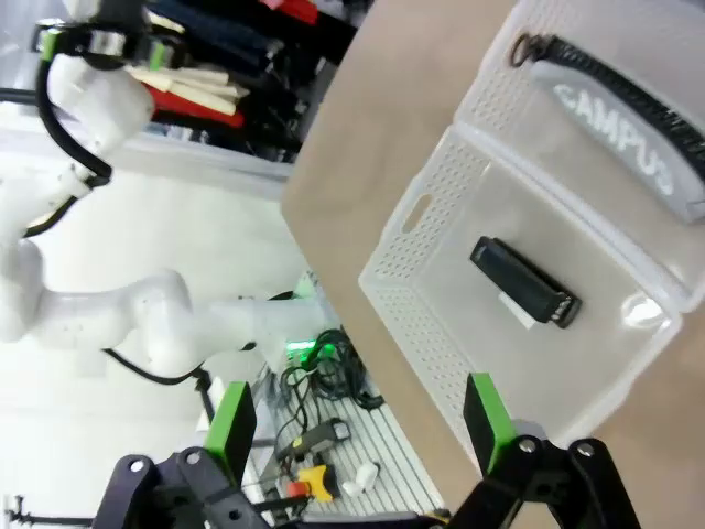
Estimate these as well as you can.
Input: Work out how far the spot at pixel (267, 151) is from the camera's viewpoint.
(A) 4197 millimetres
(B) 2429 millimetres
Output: B
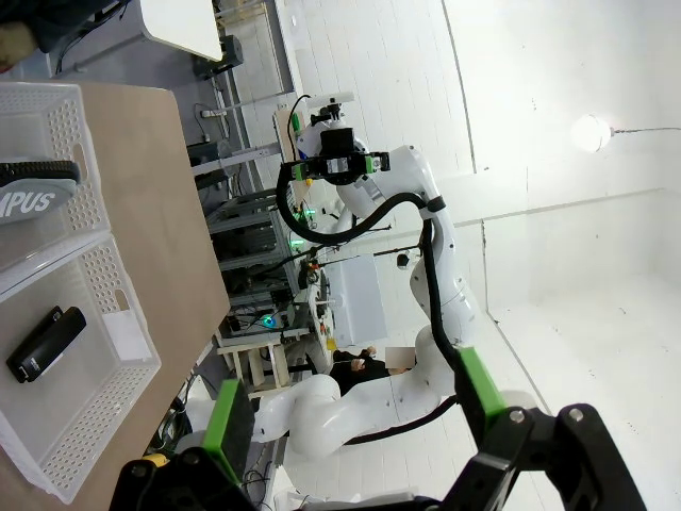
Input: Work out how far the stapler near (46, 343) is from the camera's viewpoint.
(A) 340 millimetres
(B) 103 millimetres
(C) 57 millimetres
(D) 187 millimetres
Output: A
